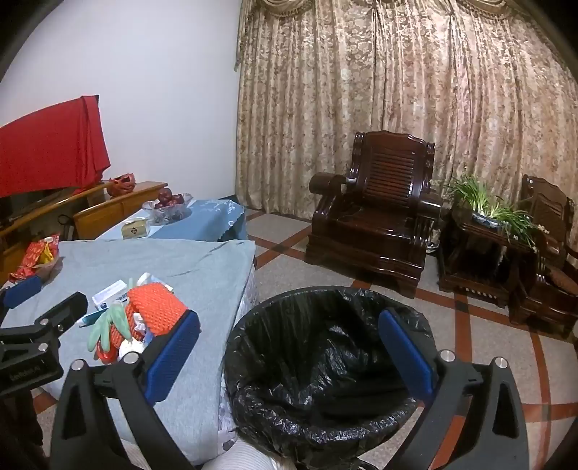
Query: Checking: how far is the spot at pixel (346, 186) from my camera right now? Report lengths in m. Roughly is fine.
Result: It's roughly 1.8 m from the lens.
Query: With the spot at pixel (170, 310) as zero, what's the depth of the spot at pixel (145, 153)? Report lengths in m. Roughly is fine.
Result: About 1.3 m further away.
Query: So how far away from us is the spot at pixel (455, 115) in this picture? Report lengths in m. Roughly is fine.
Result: 1.2 m from the camera.
